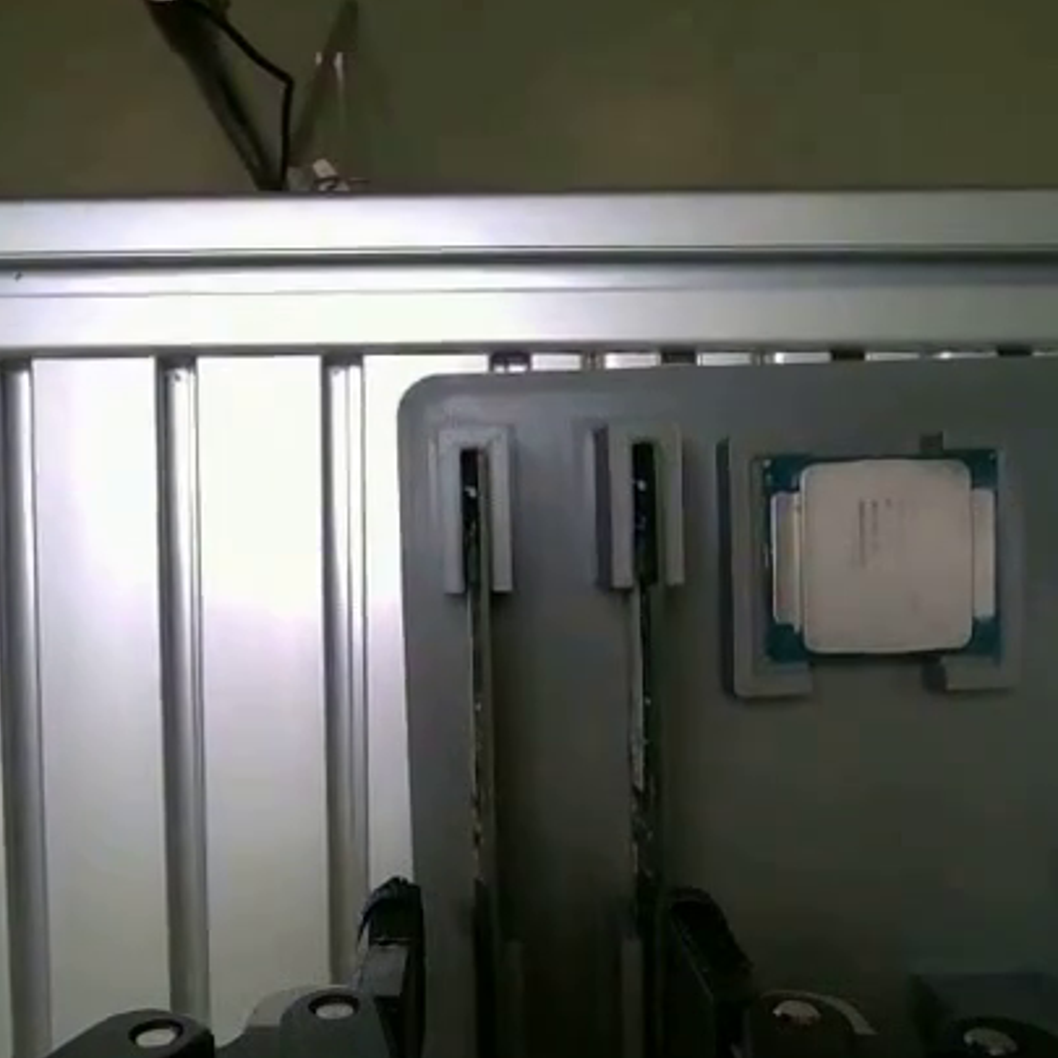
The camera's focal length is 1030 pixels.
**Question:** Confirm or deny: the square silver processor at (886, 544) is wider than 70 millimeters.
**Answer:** no

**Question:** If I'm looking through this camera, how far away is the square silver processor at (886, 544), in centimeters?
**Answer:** 22.1 centimeters, roughly.

